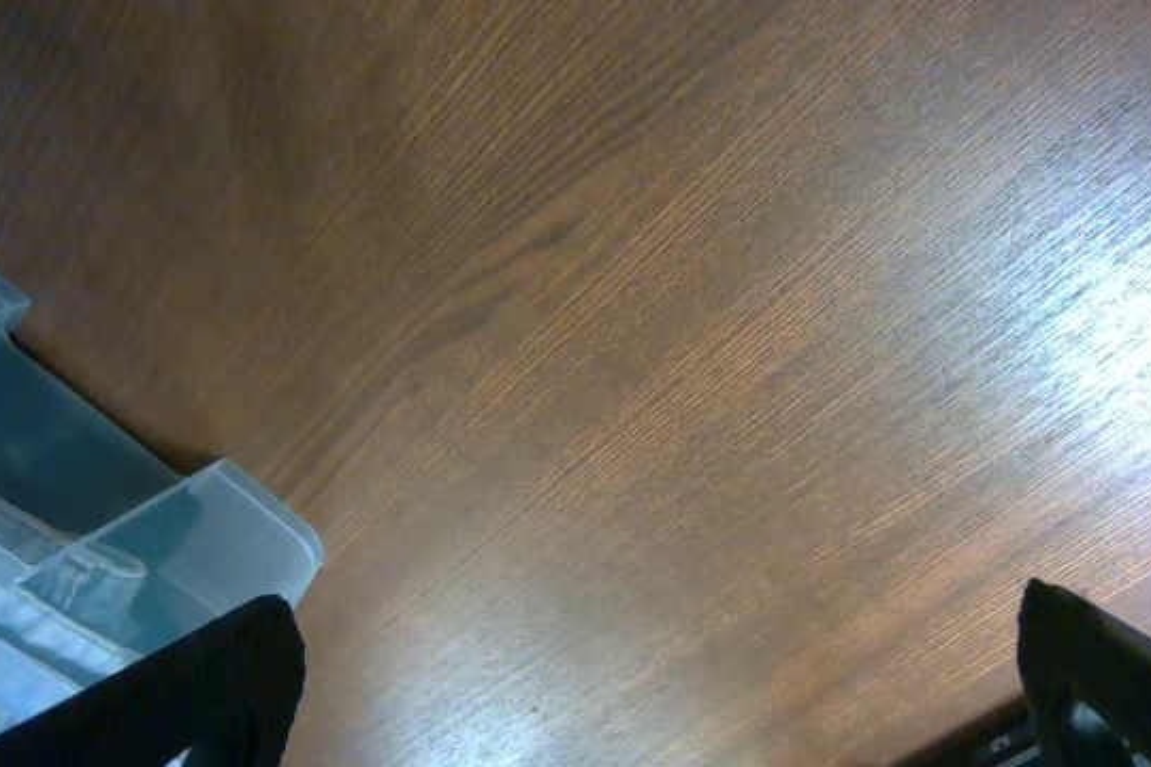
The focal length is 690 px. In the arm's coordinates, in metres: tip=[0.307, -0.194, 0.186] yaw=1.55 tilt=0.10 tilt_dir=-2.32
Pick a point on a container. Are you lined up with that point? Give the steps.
Container: pixel (111, 550)
Going straight down, the gripper lands at: (668, 296)
Error right in the picture: about -0.216 m
Error up in the picture: about -0.094 m
Picture right, in the arm's axes = (cos(yaw), sin(yaw)) = (cos(1.55), sin(1.55)) = (0.021, 1.000)
Picture up, in the arm's axes = (-sin(yaw), cos(yaw)) = (-1.000, 0.021)
Move = error right * picture right + error up * picture up = -0.216 * (0.021, 1.000) + (-0.094) * (-1.000, 0.021) = (0.089, -0.218) m
Goal = tip + move = (0.307, -0.194) + (0.089, -0.218) = (0.396, -0.412) m
Length of the move = sqrt(0.089^2 + (-0.218)^2) = 0.235 m
Lined up (within 0.02 m)? 0.235 >= 0.02, so no
